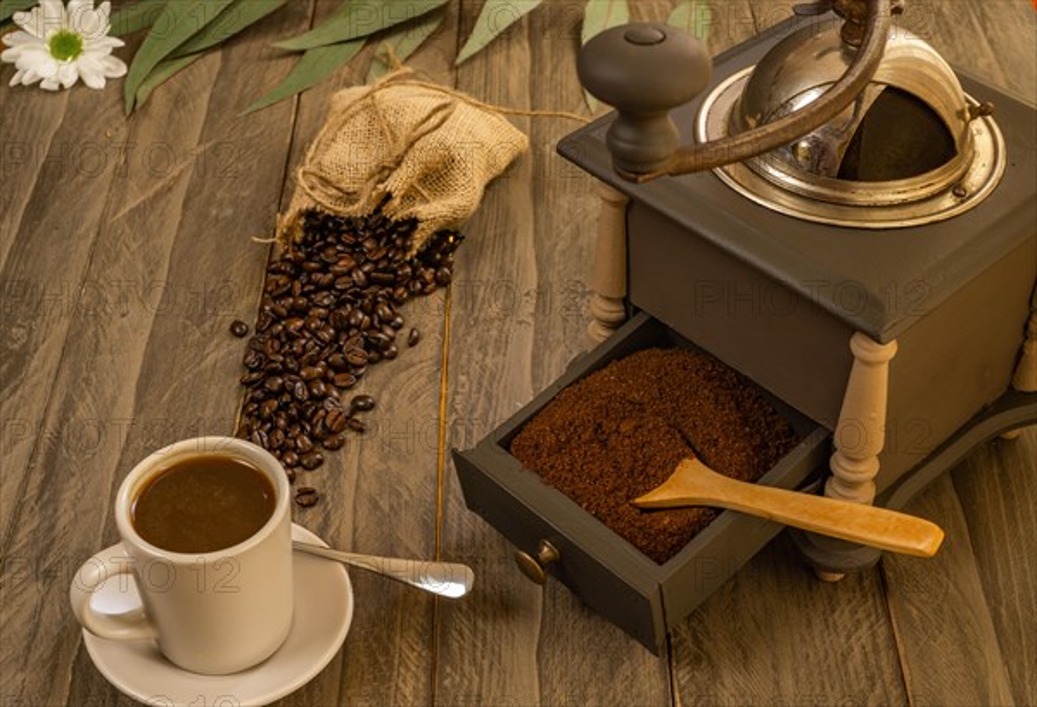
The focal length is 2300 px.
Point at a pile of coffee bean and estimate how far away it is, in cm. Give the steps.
Location: (330, 329)
Edge pixels: (268, 450), (389, 222)
Size in pixels = sqrt((389 - 268)^2 + (450 - 222)^2) = 258 px
Real size: about 11.2 cm
Depth = focal length * real size / size in pixels = 2300 * 11.2 / 258 = 99.8 cm
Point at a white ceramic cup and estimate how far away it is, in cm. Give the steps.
Location: (199, 585)
Edge pixels: (146, 638), (282, 469)
Size in pixels = sqrt((282 - 146)^2 + (638 - 469)^2) = 217 px
Real size: about 7.6 cm
Depth = focal length * real size / size in pixels = 2300 * 7.6 / 217 = 80.6 cm
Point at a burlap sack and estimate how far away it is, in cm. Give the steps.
Location: (403, 156)
Edge pixels: (296, 178), (521, 132)
Size in pixels = sqrt((521 - 296)^2 + (178 - 132)^2) = 230 px
Real size: about 10.5 cm
Depth = focal length * real size / size in pixels = 2300 * 10.5 / 230 = 105.0 cm
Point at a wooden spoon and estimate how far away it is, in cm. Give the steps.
Location: (797, 510)
Edge pixels: (635, 500), (942, 538)
Size in pixels = sqrt((942 - 635)^2 + (538 - 500)^2) = 309 px
Real size: about 11.1 cm
Depth = focal length * real size / size in pixels = 2300 * 11.1 / 309 = 82.6 cm
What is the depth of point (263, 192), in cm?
107.7
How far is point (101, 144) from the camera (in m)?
1.116
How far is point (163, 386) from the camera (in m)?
0.978
